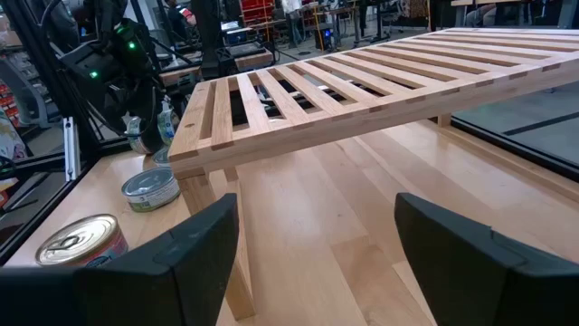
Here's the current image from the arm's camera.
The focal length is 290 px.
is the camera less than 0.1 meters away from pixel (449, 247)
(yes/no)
Yes
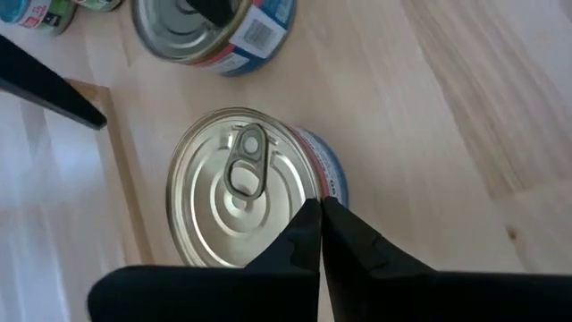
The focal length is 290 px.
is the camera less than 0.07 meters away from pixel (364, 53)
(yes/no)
No
